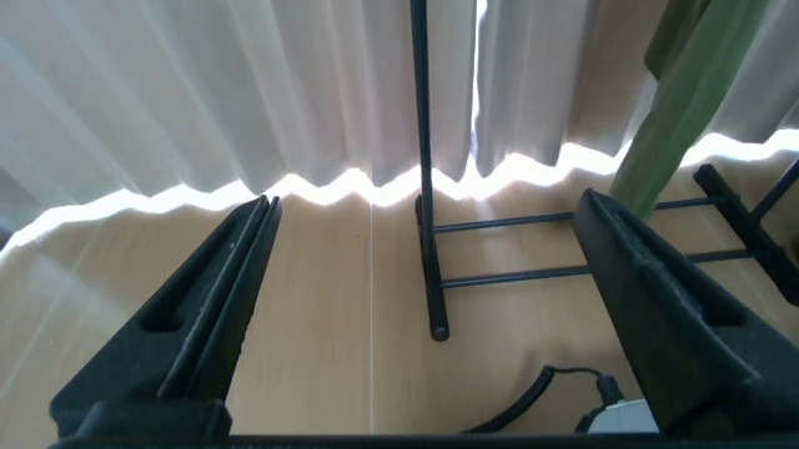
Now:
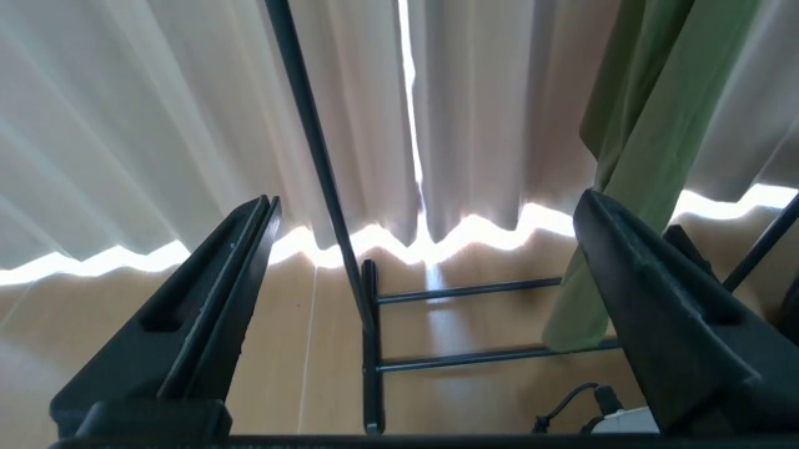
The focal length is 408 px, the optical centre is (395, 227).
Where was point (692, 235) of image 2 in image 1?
[722, 172]
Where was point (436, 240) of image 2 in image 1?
[484, 175]
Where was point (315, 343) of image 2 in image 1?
[378, 266]
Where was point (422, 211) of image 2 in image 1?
[473, 149]
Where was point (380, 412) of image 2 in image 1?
[445, 320]
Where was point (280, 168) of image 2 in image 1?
[346, 105]
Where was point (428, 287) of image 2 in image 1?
[478, 217]
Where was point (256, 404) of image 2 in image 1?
[330, 317]
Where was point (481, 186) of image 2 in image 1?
[527, 125]
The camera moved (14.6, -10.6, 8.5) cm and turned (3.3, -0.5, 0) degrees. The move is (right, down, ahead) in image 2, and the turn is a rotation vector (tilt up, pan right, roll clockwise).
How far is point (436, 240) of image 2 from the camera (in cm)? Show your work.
Same point in image 1: (484, 175)
Lens distortion: small
With the camera's turn undone = (484, 175) rotated by (-3.3, 0.5, 0) degrees = (487, 199)
Disparity in x = 487 - 436 = 51 px
Pixels from centre = 487 - 395 = 92 px
Depth = (focal length * move right - pixels from centre * move ahead) / disparity = (408 * 14.6 - 92 * 8.5) / 51 = (5956.8 - 782) / 51 = 5174.8 / 51 = 101.5 cm
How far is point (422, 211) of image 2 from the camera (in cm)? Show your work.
Same point in image 1: (473, 149)
Lens distortion: small
With the camera's turn undone = (473, 149) rotated by (-3.3, 0.5, 0) degrees = (476, 173)
Disparity in x = 476 - 422 = 54 px
Pixels from centre = 476 - 395 = 81 px
Depth = (focal length * move right - pixels from centre * move ahead) / disparity = (408 * 14.6 - 81 * 8.5) / 54 = (5956.8 - 688.5) / 54 = 5268.3 / 54 = 97.6 cm
